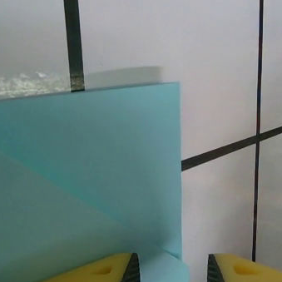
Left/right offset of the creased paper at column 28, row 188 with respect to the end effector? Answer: 3.2 centimetres to the left.
